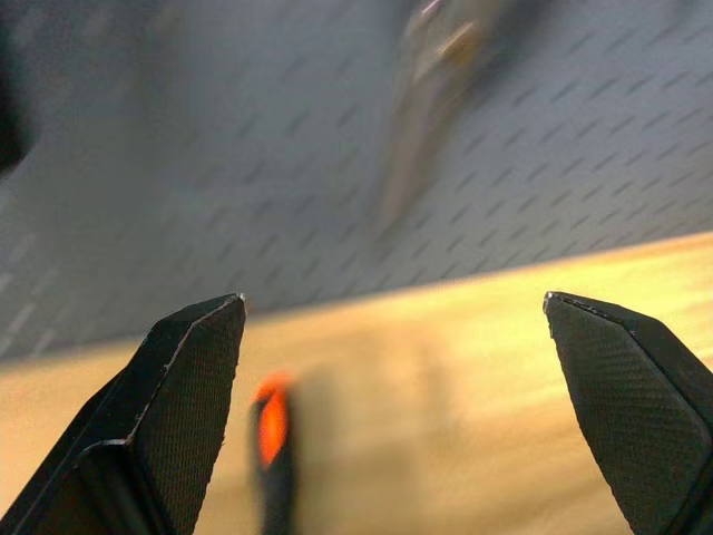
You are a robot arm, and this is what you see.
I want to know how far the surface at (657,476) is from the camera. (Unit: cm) It's 6.6 centimetres away.
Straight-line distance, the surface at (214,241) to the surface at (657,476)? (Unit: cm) ~24.6 centimetres
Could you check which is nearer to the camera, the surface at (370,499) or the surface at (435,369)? The surface at (370,499) is closer to the camera.
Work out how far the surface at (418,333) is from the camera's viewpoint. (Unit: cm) The camera is 28.5 centimetres from the surface at (418,333).
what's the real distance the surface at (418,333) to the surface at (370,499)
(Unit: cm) Around 10.6 centimetres, point to point.
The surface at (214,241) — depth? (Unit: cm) It's about 26.8 centimetres away.
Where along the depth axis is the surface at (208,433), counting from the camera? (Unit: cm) The camera is 8.0 centimetres from the surface at (208,433).
